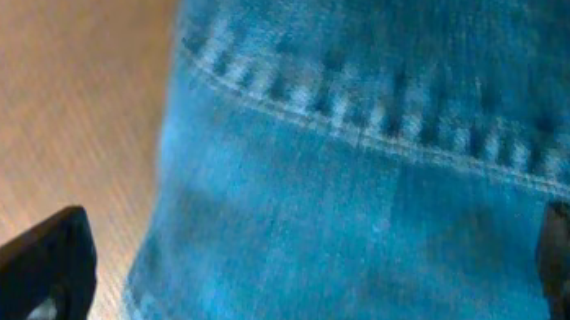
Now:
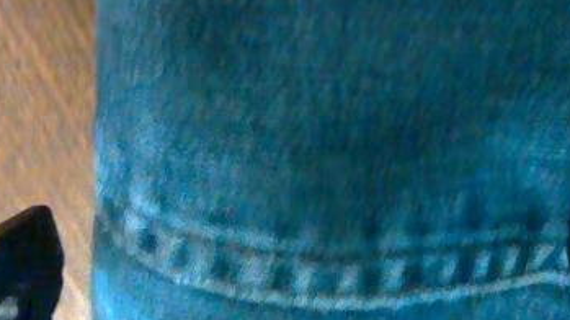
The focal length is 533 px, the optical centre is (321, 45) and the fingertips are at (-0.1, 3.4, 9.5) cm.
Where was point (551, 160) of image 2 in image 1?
[564, 71]
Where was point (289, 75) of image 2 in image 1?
out of view
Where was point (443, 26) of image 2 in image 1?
out of view
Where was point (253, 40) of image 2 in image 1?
out of view
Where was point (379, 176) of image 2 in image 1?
[413, 38]
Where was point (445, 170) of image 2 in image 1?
[469, 53]
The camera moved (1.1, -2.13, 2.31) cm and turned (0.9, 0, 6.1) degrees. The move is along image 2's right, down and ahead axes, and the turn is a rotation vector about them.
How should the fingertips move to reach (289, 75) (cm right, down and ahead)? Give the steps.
Same point in image 1: out of view, so can't triangulate
Estimated depth ~ 8.3 cm
Right of the camera = (x - centre x) * depth / focal length = (289 - 321) * 8.3 / 533 = -0.5 cm
Down from the camera = (y - centre y) * depth / focal length = (75 - 45) * 8.3 / 533 = 0.5 cm
From the fingertips = (right, down, depth) - fingertips = (-0.5, 0.5, 8.3) - (-0.1, 3.4, 9.5) = (-0.4, -2.9, -1.2) cm
Between the fingers? no
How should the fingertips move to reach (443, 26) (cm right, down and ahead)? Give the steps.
Same point in image 1: out of view, so can't triangulate
Estimated depth ~ 8.2 cm
Right of the camera = (x - centre x) * depth / focal length = (443 - 321) * 8.2 / 533 = 1.9 cm
Down from the camera = (y - centre y) * depth / focal length = (26 - 45) * 8.2 / 533 = -0.3 cm
From the fingertips = (right, down, depth) - fingertips = (1.9, -0.3, 8.2) - (-0.1, 3.4, 9.5) = (2.0, -3.7, -1.3) cm
Between the fingers? no
